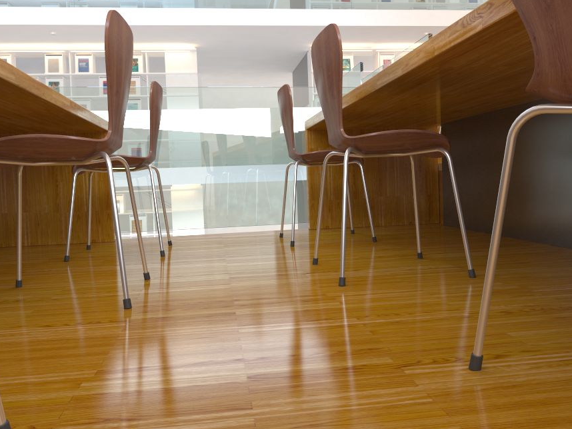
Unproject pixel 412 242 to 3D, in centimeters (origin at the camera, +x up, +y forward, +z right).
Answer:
(-12, 249, 53)

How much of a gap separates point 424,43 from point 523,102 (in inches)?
43.4

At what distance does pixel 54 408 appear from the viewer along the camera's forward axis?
77cm

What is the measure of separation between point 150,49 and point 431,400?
8609 millimetres

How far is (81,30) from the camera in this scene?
7.80m

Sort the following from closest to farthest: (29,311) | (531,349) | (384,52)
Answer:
(531,349) < (29,311) < (384,52)

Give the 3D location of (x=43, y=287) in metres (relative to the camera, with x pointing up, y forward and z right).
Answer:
(-0.21, 1.71, -0.69)

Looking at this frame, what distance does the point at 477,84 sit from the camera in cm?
182

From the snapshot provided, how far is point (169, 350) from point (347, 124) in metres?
2.22

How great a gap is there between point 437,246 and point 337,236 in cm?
67

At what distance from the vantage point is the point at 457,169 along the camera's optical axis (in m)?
3.03

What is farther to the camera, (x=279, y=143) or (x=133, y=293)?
(x=279, y=143)

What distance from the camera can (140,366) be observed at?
93 cm

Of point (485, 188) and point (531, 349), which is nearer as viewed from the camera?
point (531, 349)

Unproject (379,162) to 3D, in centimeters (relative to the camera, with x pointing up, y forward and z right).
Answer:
(29, 332, 53)

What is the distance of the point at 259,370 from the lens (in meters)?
0.89

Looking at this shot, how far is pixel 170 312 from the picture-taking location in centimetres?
131

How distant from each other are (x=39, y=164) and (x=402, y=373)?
1.09 m

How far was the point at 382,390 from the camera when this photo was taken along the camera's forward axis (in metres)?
0.78

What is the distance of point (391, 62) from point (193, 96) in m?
1.65

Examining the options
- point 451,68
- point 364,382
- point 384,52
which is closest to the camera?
point 364,382

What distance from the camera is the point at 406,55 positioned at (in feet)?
5.12
